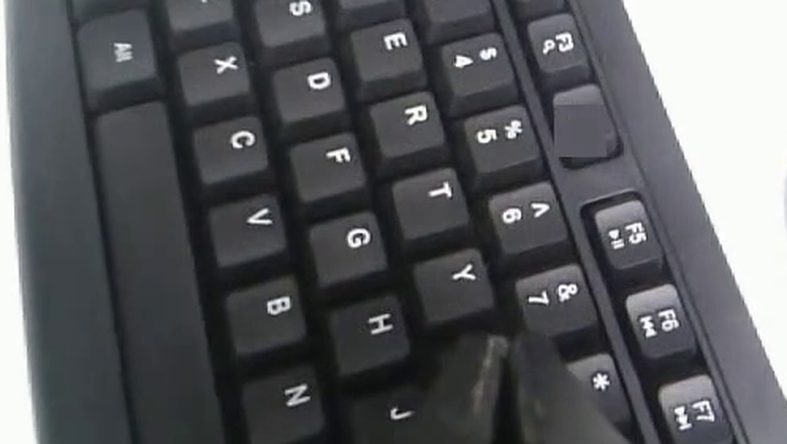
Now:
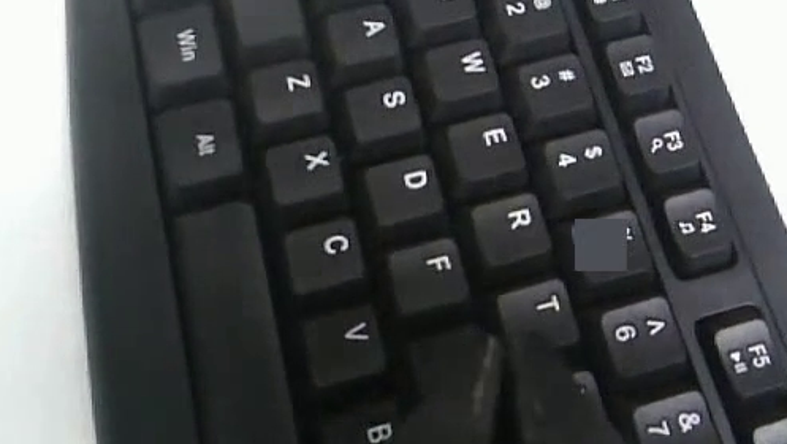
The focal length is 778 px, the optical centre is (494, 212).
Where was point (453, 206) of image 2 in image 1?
[354, 106]
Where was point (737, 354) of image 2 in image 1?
[615, 232]
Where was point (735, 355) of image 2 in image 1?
[613, 233]
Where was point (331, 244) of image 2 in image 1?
[238, 140]
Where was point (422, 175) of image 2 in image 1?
[325, 76]
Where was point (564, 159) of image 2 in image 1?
[460, 60]
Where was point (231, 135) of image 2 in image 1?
[147, 43]
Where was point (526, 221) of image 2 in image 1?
[422, 117]
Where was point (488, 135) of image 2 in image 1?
[389, 40]
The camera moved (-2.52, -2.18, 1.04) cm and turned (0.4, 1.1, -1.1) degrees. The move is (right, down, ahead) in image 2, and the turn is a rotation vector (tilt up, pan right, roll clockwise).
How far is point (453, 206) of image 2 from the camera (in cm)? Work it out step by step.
Same point in image 1: (354, 106)
Lens distortion: small
Without the rotation = (354, 106) rotated by (-0.4, -1.1, 1.1) degrees = (341, 108)
Disparity in x = 341 - 453 = -112 px
Pixels from centre = 341 - 494 = -153 px
Depth = (focal length * move right - pixels from centre * move ahead) / disparity = (778 * (-2.52) - (-153) * 1.04) / (-112) = (-1960.56 - (-159.12)) / (-112) = -1801.44 / (-112) = 16.1 cm
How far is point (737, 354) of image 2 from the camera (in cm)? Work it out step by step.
Same point in image 1: (615, 232)
Lens distortion: small
Without the rotation = (615, 232) rotated by (-0.4, -1.1, 1.1) degrees = (599, 240)
Disparity in x = 599 - 737 = -138 px
Pixels from centre = 599 - 494 = 105 px
Depth = (focal length * move right - pixels from centre * move ahead) / disparity = (778 * (-2.52) - 105 * 1.04) / (-138) = (-1960.56 - 109.2) / (-138) = -2069.76 / (-138) = 15.0 cm
